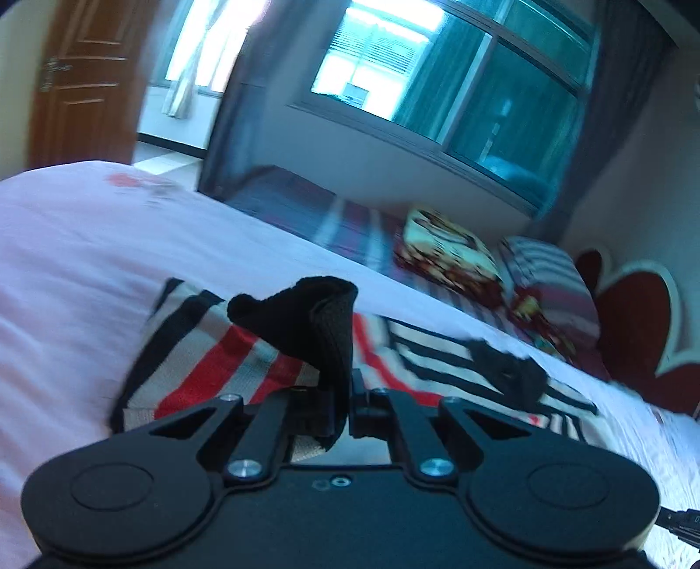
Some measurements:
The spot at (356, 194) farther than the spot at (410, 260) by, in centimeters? 49.1 cm, approximately.
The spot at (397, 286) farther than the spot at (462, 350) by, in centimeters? 8.4 cm, approximately.
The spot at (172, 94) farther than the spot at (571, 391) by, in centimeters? 205.0 cm, approximately.
